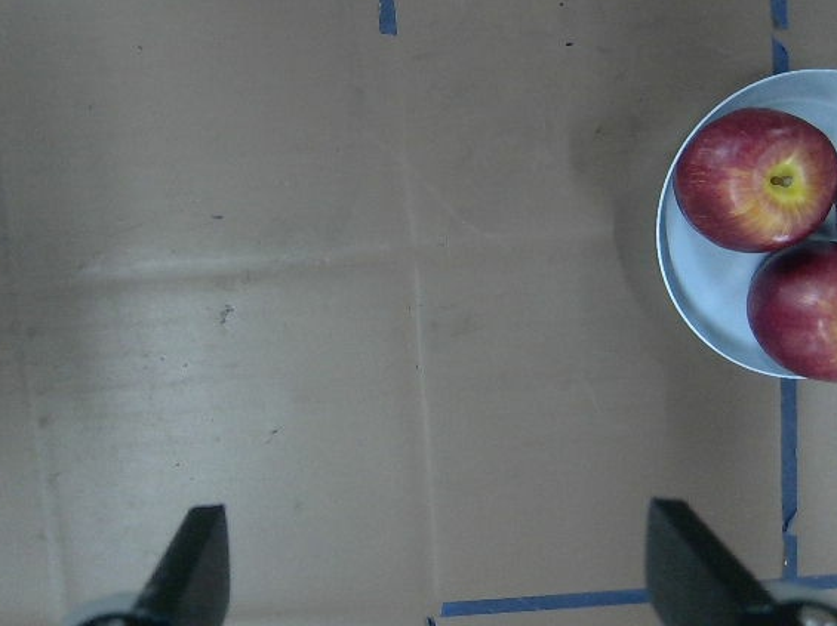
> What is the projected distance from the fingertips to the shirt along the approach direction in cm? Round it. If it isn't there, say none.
none
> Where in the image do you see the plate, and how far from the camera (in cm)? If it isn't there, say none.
(691, 273), 42 cm
